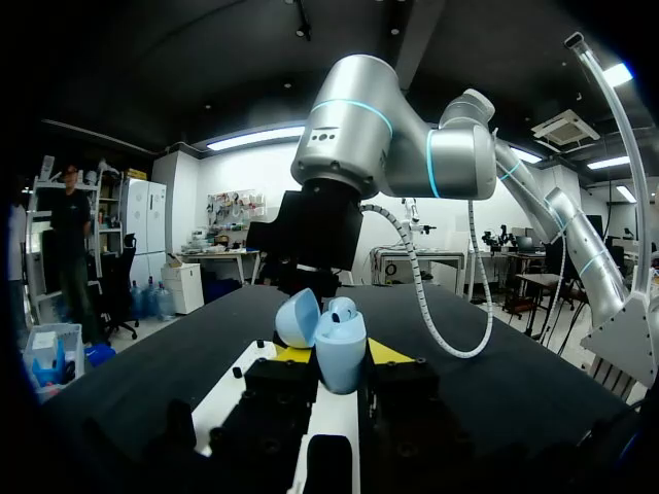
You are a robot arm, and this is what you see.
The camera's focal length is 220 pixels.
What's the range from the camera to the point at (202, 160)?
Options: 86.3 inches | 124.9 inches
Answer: 124.9 inches
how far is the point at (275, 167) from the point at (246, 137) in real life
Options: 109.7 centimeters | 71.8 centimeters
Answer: 71.8 centimeters
